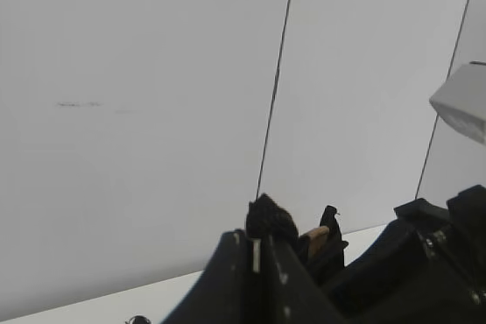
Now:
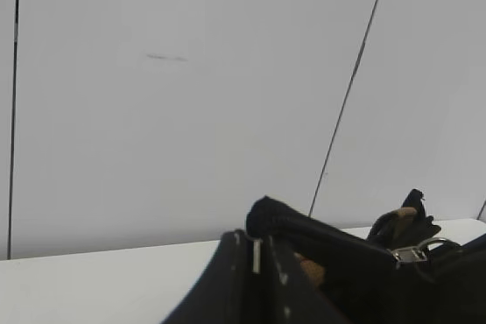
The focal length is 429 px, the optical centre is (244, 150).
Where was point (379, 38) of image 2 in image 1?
[291, 65]
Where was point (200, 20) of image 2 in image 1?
[109, 66]
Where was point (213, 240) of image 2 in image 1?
[155, 282]
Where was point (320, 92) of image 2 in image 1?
[243, 122]
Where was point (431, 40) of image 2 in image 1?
[340, 63]
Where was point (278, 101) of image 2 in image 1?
[202, 136]
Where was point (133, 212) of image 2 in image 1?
[61, 270]
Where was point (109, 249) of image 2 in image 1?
[40, 313]
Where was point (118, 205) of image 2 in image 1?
[44, 265]
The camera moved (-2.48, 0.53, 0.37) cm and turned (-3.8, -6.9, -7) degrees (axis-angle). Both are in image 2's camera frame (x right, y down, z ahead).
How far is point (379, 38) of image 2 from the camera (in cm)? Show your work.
Same point in image 1: (291, 65)
Lens distortion: small
Corrected for the turn = (291, 65) rotated by (3.8, 6.9, 7) degrees = (358, 43)
Parallax in x = 358 - 379 = -21 px
Pixels from centre = 358 - 244 = 114 px
Depth = (focal length * move right - pixels from centre * move ahead) / parallax = (429 * (-2.48) - 114 * 0.37) / (-21) = (-1063.92 - 42.18) / (-21) = -1106.1 / (-21) = 52.7 cm
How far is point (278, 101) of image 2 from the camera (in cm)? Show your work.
Same point in image 1: (202, 136)
Lens distortion: small
Corrected for the turn = (202, 136) rotated by (3.8, 6.9, 7) degrees = (257, 106)
Parallax in x = 257 - 278 = -21 px
Pixels from centre = 257 - 244 = 13 px
Depth = (focal length * move right - pixels from centre * move ahead) / parallax = (429 * (-2.48) - 13 * 0.37) / (-21) = (-1063.92 - 4.81) / (-21) = -1068.73 / (-21) = 50.9 cm
